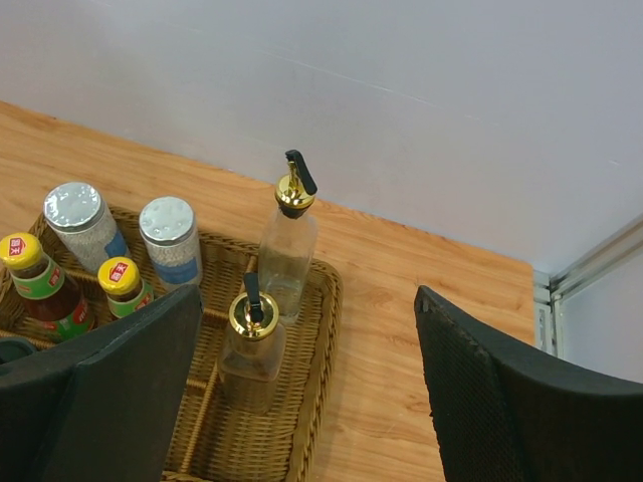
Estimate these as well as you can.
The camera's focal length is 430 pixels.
> Distance between end-effector fingertips and the silver-lidded shaker at pixel [77, 213]? Round it.
around 39 cm
> Robot self-check: advance 5.2 cm in gripper direction; still short of the wicker tray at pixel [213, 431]? Write 1 for yes and 0 for no.
1
> what's the side-to-side gap from the fingers to the wicker tray
Round it.
12 cm left
